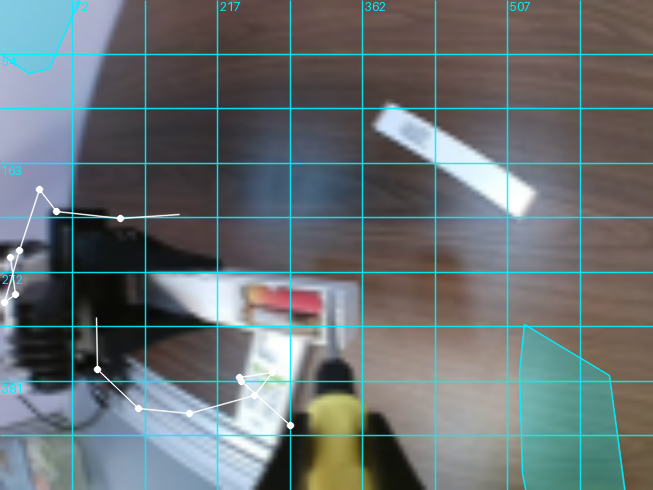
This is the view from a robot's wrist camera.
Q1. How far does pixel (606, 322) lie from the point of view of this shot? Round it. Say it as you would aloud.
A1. Twenty-two centimetres.

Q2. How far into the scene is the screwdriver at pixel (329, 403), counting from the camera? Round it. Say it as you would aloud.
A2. Nine centimetres.

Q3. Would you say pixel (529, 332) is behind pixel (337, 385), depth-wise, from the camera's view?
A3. Yes.

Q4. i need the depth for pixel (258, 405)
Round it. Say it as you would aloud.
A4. Thirty-three centimetres.

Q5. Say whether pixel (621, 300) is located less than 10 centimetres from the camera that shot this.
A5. No.

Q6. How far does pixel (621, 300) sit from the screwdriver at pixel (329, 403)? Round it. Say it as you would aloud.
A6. Twenty-seven centimetres.

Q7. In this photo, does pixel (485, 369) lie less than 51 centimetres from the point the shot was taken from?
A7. Yes.

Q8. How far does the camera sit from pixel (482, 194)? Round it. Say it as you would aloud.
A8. Twenty-six centimetres.

